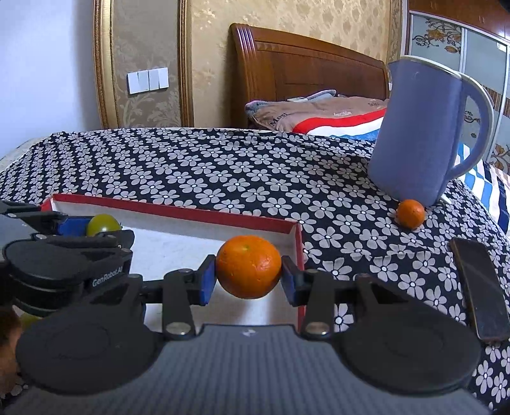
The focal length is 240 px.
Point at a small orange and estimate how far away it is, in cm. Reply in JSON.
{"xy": [248, 262], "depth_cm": 12.3}
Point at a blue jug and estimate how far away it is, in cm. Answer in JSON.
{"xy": [411, 162], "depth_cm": 30.5}
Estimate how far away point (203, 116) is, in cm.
110.9
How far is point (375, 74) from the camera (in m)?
1.756
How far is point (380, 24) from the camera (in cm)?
159.4
